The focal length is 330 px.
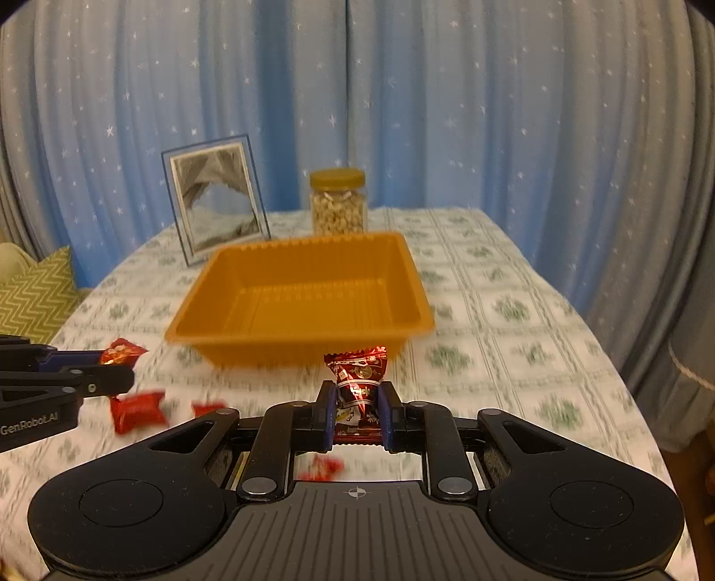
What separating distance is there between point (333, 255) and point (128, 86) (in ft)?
2.805

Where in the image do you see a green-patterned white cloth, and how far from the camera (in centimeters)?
(514,358), 34.4 centimeters

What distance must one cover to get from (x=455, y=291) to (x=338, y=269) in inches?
6.64

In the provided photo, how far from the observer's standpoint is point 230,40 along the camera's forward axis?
0.584 meters

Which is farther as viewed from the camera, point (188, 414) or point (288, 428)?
point (188, 414)

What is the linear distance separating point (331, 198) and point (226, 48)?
0.555 meters

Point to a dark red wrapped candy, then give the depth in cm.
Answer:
[360, 376], 14.5 cm

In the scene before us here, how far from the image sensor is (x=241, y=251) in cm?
45.9

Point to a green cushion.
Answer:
[31,295]

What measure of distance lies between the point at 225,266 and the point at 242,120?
0.507 m

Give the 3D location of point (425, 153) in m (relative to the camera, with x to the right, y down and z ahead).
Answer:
(0.173, -0.393, 0.768)

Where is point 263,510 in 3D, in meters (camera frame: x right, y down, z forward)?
(-0.016, 0.035, 0.049)

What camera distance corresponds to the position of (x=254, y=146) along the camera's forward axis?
0.768 m

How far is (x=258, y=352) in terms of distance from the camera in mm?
328

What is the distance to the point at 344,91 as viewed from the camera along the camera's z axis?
0.660 m

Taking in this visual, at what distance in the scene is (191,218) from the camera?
1.739 feet

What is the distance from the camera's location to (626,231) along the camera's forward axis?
0.857 metres

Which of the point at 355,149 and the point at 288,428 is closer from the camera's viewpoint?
the point at 288,428

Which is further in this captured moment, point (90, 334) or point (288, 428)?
point (90, 334)

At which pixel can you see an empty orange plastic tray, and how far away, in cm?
(411, 273), 37.6 cm

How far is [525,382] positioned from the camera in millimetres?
312
